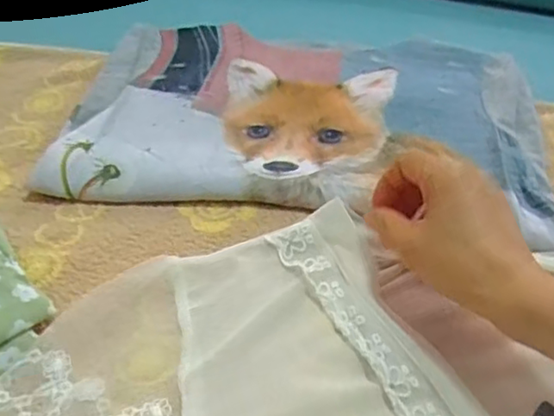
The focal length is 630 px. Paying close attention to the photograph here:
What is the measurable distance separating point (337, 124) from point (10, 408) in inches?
12.42

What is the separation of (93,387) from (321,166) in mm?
219

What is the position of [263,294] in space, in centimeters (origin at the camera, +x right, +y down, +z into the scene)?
(-0.8, 5.2, 37.9)

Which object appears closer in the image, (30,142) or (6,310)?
(6,310)

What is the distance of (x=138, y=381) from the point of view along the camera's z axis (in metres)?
0.338

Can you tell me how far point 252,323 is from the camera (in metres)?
0.363

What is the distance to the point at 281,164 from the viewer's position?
1.535 ft

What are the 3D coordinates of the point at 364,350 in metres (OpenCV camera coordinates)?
(0.048, 0.079, 0.347)

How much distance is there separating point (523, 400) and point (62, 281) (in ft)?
0.901

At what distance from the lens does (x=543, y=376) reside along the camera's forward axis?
34.3 cm

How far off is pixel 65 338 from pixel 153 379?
2.16 inches

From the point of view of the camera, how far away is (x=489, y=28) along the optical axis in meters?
0.732

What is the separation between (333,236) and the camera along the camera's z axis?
413mm

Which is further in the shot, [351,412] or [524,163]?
[524,163]

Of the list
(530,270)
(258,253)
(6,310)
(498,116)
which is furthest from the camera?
(498,116)

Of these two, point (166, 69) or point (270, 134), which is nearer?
point (270, 134)

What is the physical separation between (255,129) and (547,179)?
234mm

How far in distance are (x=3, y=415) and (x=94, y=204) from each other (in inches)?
6.56

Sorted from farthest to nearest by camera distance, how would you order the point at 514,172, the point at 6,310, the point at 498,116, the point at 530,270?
1. the point at 498,116
2. the point at 514,172
3. the point at 6,310
4. the point at 530,270

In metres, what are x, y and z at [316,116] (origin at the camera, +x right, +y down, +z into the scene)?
(0.033, -0.076, 0.525)

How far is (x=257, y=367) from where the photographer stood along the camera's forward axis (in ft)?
1.125

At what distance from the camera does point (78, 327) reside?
0.357 meters

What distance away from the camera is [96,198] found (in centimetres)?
44.8
